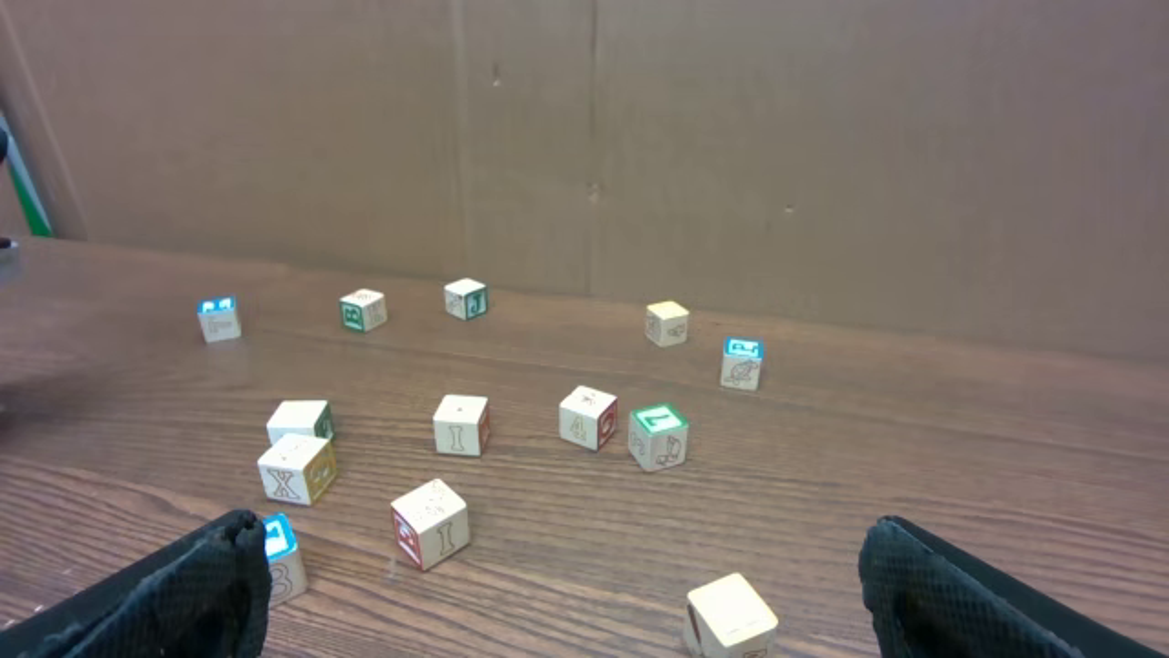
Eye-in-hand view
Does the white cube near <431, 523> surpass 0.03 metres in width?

Yes.

